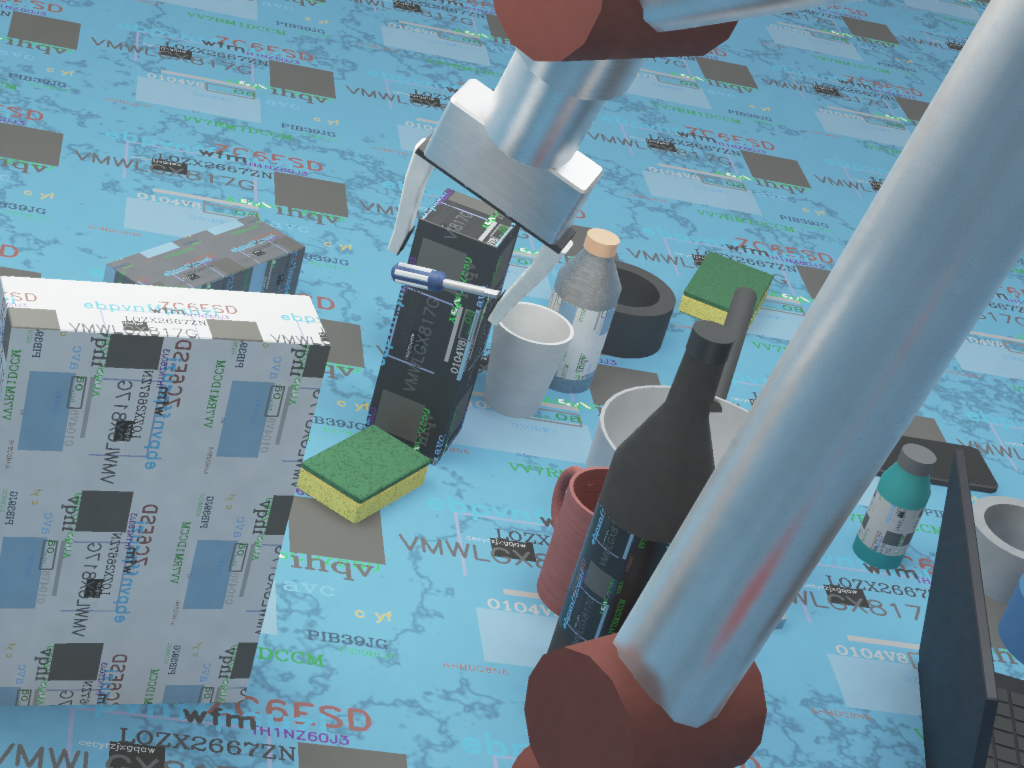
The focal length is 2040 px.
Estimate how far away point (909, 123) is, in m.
2.719
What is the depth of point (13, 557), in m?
1.272
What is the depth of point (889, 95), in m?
2.793
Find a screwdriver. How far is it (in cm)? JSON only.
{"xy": [434, 280], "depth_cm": 142.6}
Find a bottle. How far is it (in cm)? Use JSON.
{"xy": [586, 308], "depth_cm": 182.8}
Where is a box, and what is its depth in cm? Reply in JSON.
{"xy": [442, 325], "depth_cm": 165.3}
